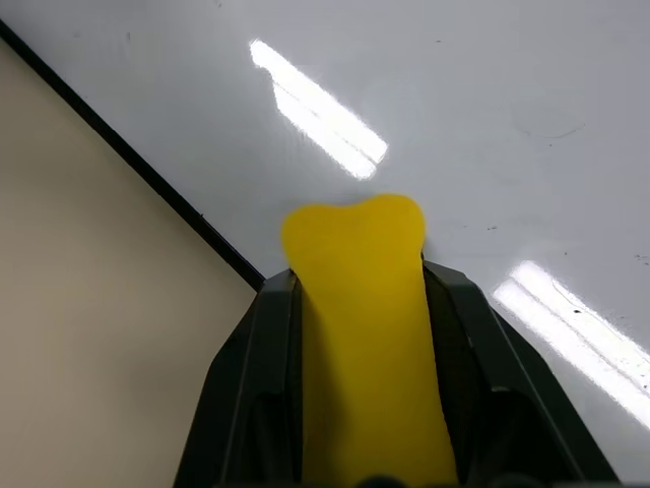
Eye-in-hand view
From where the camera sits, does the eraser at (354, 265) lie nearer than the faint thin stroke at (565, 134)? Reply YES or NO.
YES

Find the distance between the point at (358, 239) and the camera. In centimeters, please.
9.2 centimeters

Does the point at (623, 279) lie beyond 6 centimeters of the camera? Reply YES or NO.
YES

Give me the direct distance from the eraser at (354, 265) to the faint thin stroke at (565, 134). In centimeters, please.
7.8 centimeters

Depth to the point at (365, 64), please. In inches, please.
5.0 inches

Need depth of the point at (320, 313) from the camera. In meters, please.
0.087 meters

